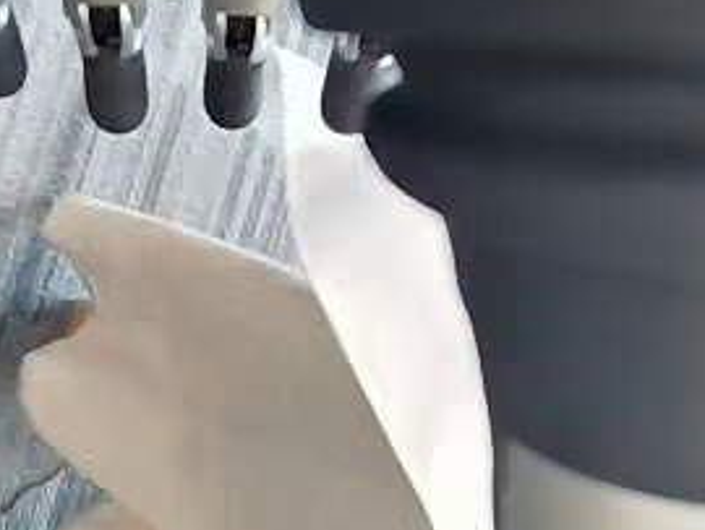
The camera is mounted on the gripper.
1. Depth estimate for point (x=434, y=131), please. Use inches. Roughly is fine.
3
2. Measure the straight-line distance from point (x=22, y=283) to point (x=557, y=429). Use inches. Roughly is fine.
22
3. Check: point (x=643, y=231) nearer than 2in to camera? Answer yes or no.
No.
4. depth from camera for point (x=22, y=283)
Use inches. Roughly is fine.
22
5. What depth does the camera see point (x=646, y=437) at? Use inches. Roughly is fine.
3
